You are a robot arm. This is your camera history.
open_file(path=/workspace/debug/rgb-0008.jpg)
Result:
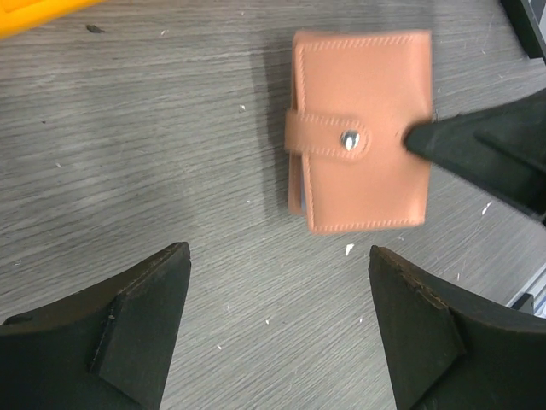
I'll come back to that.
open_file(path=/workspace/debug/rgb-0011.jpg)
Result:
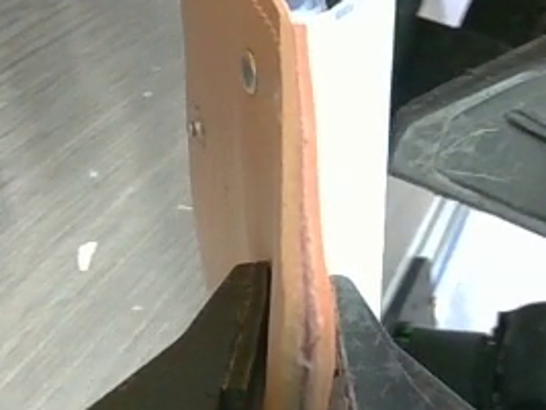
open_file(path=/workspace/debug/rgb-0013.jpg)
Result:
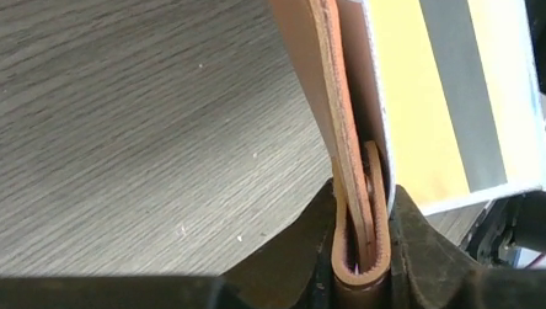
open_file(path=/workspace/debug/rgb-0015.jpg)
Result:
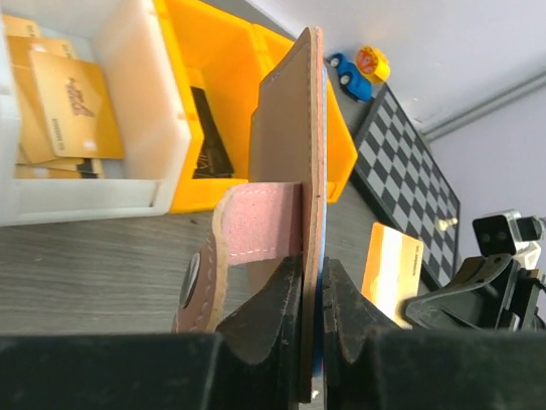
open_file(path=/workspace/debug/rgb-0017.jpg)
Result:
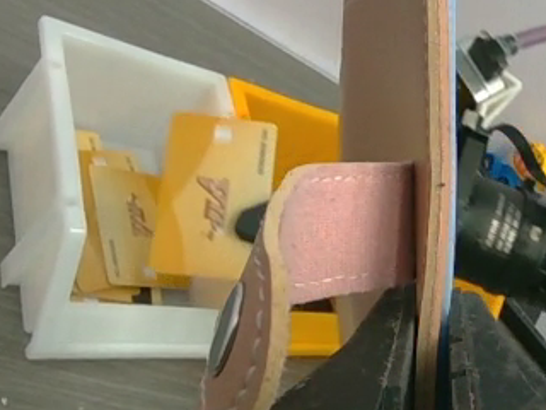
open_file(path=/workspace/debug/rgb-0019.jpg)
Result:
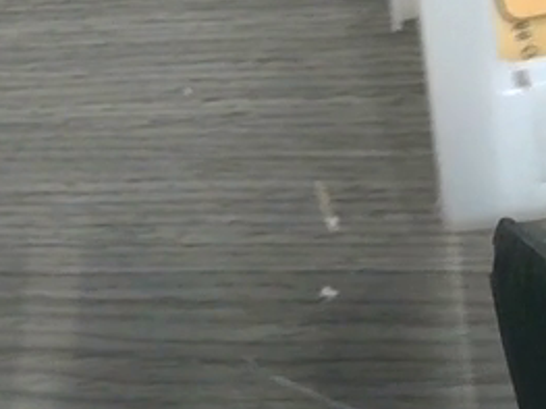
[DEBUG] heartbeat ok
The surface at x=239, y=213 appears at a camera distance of 18.7 centimeters.
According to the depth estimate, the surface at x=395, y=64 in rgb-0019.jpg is 19.2 centimeters from the camera.
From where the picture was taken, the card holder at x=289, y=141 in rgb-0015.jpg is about 13.0 centimeters away.
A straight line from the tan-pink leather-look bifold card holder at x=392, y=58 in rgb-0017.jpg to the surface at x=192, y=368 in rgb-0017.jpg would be 36.1 centimeters long.
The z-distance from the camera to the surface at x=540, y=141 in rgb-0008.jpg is 18.1 centimeters.
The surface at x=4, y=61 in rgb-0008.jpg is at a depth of 14.1 centimeters.
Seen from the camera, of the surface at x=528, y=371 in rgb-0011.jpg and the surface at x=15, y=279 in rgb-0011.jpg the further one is the surface at x=528, y=371 in rgb-0011.jpg.
